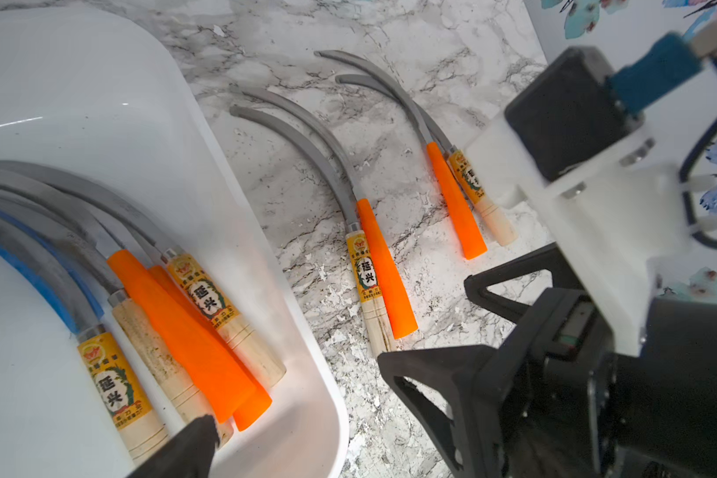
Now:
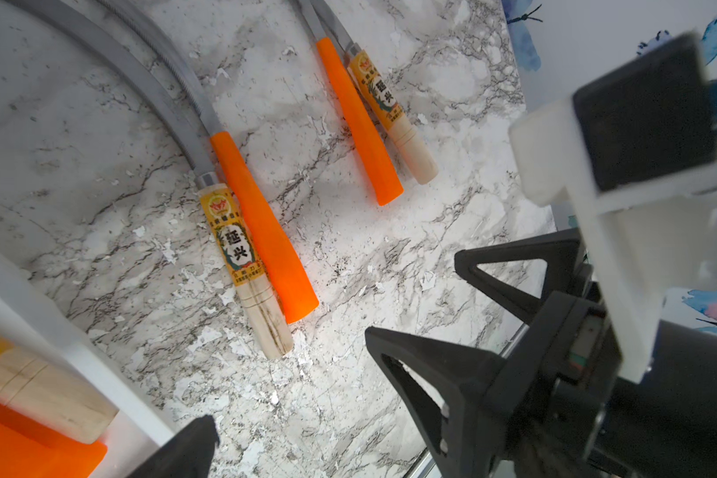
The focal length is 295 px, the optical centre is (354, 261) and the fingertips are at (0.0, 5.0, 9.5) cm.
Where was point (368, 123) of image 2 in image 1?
[460, 198]
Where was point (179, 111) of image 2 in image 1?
[341, 185]
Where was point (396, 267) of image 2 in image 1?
[478, 312]
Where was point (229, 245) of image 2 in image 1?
[363, 271]
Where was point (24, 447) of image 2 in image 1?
[240, 376]
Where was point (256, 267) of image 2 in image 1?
[378, 290]
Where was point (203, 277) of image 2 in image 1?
[340, 293]
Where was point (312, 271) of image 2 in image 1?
[413, 302]
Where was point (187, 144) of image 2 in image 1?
[343, 204]
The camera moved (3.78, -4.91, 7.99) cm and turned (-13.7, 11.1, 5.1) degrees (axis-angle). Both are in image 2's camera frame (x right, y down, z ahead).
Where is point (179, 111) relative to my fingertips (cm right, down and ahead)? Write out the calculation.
Match in image 1: (341, 185)
Lens distortion: small
Corrected for the turn = (341, 185) rotated by (13.7, -11.1, -5.1) degrees = (267, 104)
Parallax in x = 267 - 179 = 88 px
Pixels from centre = 267 - 354 = -87 px
Depth = (focal length · move right - pixels from centre · move ahead) / parallax = (295 · 3.78 - (-87) · 7.99) / 88 = (1115.1 - (-695.13)) / 88 = 1810.23 / 88 = 20.6 cm
Right of the camera ≈ -12.2 cm
Down from the camera ≈ -9.9 cm
Offset = (right, down, depth) - fingertips = (-12.2, -9.9, 20.6) - (0.0, 5.0, 9.5) = (-12.2, -14.9, 11.1) cm
If I closed now, would that point be between the fingertips? no
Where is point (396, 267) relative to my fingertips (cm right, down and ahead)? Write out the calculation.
Match in image 1: (478, 312)
Lens distortion: small, but non-square pixels can throw off triangulation
Depth ≈ 31.7 cm
Right of the camera = (x - centre x) · depth / focal length = (396 - 354) · 31.7 / 295 = 4.5 cm
Down from the camera = (y - centre y) · depth / focal length = (267 - 261) · 31.7 / 295 = 0.6 cm
Offset = (right, down, depth) - fingertips = (4.5, 0.6, 31.7) - (0.0, 5.0, 9.5) = (4.5, -4.4, 22.2) cm
If I closed now, would that point be between the fingertips? no
